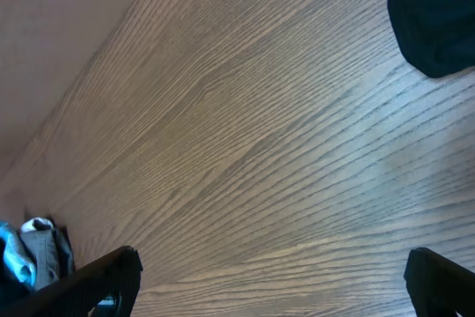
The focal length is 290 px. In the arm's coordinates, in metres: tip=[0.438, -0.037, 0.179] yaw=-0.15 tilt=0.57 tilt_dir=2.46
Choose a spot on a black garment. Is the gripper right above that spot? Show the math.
Black garment: at (454, 33)
Going straight down, the gripper lands at: (374, 168)
Error right in the picture: about 0.052 m
Error up in the picture: about 0.102 m
Picture right, in the arm's axes = (cos(yaw), sin(yaw)) = (cos(-0.15), sin(-0.15)) = (0.989, -0.149)
Picture up, in the arm's axes = (-sin(yaw), cos(yaw)) = (0.149, 0.989)
Move = error right * picture right + error up * picture up = 0.052 * (0.989, -0.149) + 0.102 * (0.149, 0.989) = (0.067, 0.093) m
Target = tip + move = (0.438, -0.037) + (0.067, 0.093) = (0.505, 0.056) m
Length of the move = sqrt(0.067^2 + 0.093^2) = 0.115 m
Lined up (within 0.02 m)? 0.115 >= 0.02, so no
